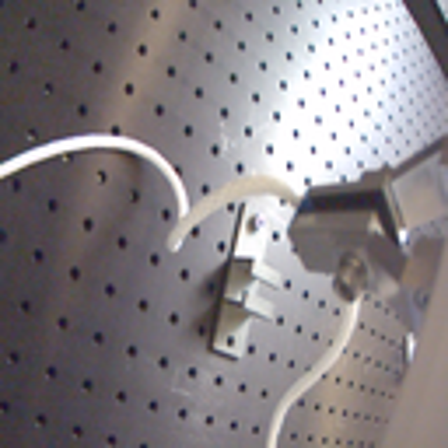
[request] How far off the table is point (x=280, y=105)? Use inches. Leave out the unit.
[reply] 0.0
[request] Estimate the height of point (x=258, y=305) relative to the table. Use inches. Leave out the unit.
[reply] 1.1
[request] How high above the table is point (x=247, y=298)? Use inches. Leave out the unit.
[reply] 1.1
